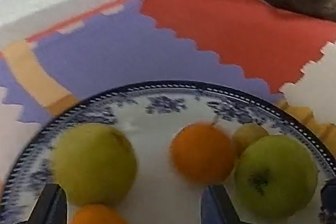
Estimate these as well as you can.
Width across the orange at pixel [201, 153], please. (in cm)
~4.0 cm
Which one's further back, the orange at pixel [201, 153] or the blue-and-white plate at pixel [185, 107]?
The blue-and-white plate
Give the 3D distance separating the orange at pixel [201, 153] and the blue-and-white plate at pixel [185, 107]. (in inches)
~2.5 in
